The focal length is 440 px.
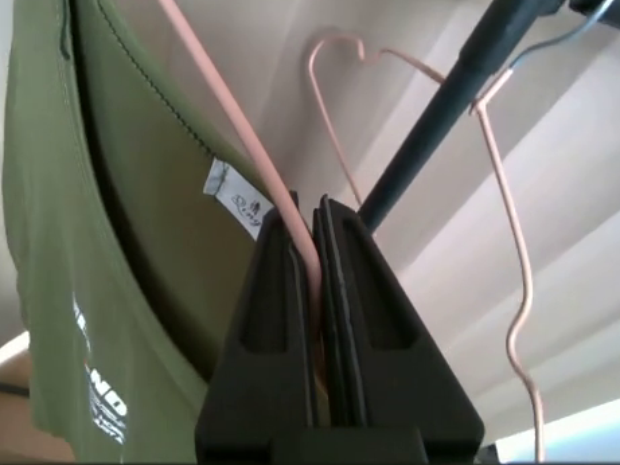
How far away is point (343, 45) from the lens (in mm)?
415

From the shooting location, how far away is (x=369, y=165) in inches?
20.73

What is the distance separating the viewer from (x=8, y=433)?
2.951 ft

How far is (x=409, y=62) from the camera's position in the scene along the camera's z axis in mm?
409

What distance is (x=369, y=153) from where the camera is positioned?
512mm

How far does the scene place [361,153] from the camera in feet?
1.684

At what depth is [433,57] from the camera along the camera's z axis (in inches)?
16.33

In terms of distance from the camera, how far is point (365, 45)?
1.356 ft
